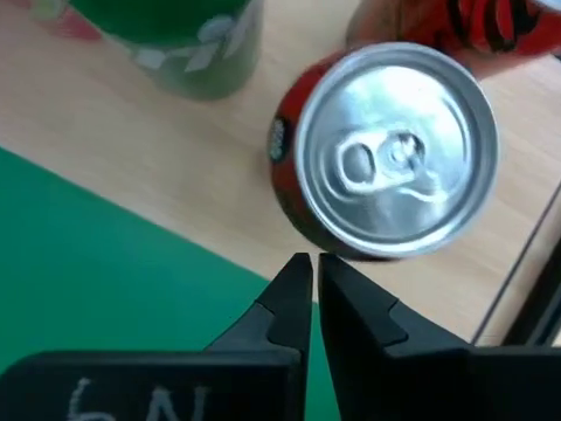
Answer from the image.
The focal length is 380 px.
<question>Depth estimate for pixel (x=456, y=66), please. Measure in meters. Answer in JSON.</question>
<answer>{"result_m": 0.098}</answer>
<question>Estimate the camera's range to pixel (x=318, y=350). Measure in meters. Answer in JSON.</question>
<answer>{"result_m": 0.271}</answer>
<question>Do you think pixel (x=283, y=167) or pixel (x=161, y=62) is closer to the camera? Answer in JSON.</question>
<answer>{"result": "pixel (x=283, y=167)"}</answer>
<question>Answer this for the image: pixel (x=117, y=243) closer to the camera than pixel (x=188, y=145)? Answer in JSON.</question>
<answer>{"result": false}</answer>
